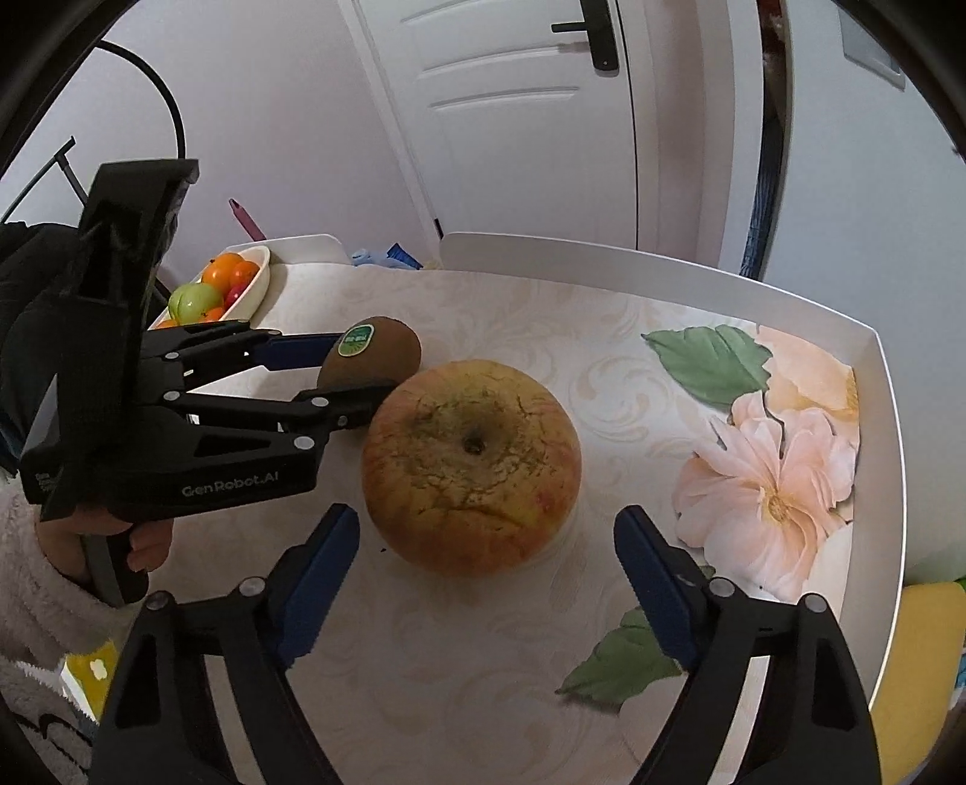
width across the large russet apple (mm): 63
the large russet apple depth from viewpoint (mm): 97
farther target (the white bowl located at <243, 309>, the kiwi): white bowl
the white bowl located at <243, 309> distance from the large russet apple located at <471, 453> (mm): 290
